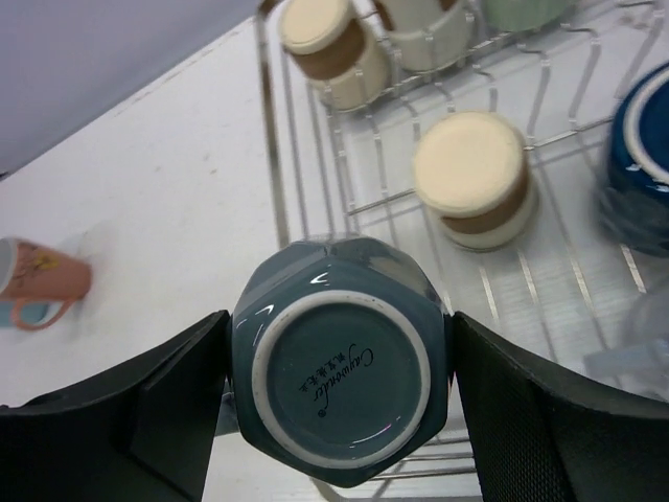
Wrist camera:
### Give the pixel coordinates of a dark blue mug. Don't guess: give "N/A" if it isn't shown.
(x=639, y=156)

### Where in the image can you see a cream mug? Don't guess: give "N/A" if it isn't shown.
(x=476, y=178)

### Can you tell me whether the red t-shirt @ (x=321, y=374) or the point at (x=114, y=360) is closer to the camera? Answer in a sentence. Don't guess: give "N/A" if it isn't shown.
N/A

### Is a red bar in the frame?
no

